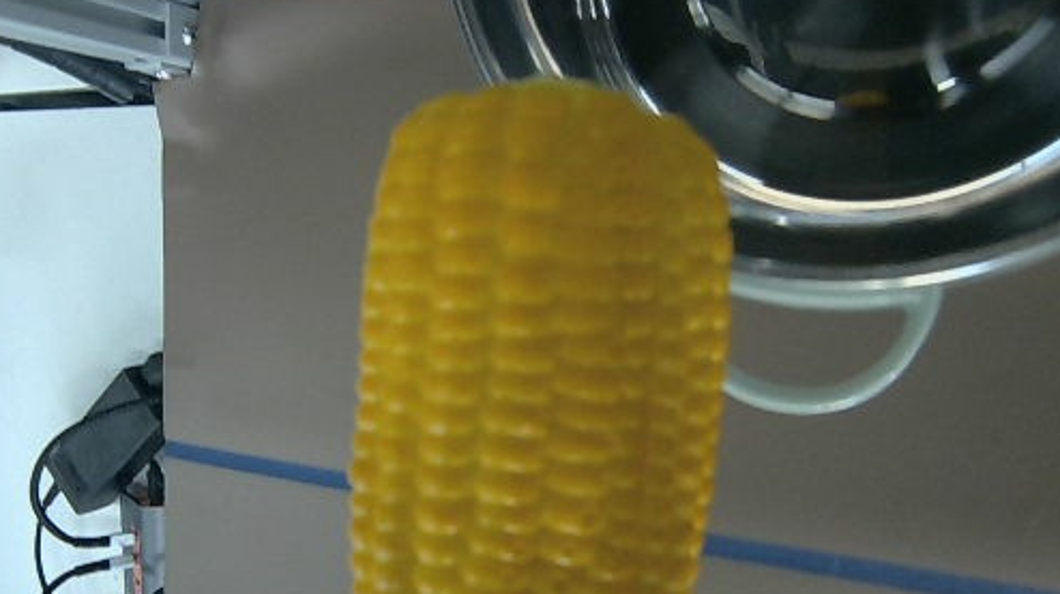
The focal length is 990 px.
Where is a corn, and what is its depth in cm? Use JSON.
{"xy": [543, 312], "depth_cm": 12.2}
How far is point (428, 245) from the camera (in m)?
0.13
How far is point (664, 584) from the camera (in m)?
0.13
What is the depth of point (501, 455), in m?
0.12
